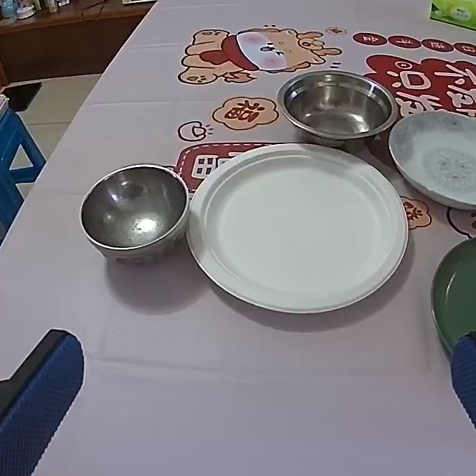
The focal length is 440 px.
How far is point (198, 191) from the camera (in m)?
0.483
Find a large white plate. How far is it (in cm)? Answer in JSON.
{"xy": [298, 226], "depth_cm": 45.9}
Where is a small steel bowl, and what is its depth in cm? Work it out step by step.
Pixel: (135, 212)
Endpoints: (79, 213), (186, 213)
Apparent size = 186 − 79 = 107 px
Physical size ≈ 10.9 cm
Depth = focal length × physical size ÷ apparent size = 440 × 10.9 ÷ 107 = 44.8 cm
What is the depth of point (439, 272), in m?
0.395
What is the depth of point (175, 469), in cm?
29.7
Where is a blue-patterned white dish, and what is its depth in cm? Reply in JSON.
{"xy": [455, 160], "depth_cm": 52.2}
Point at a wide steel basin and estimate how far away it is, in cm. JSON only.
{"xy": [335, 107], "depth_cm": 58.7}
